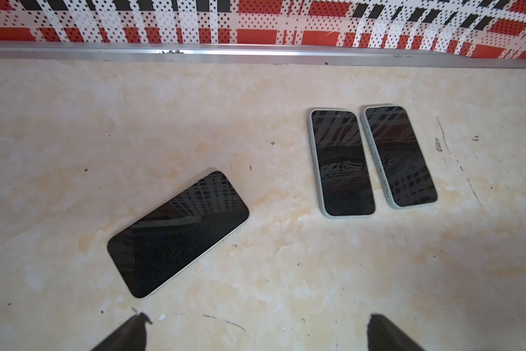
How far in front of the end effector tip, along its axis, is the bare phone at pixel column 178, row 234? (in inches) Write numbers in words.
Six inches
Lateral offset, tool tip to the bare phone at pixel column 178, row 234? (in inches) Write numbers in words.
Three inches left
